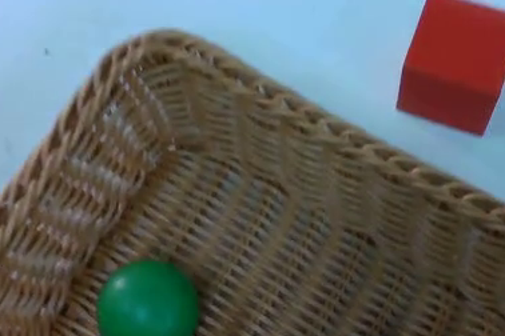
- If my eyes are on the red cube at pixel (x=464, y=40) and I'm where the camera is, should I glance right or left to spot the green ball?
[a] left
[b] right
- a
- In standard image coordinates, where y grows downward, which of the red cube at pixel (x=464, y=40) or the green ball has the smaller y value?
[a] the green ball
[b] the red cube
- b
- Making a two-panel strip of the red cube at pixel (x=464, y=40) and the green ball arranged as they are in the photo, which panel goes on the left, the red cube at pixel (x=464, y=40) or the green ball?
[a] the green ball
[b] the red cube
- a
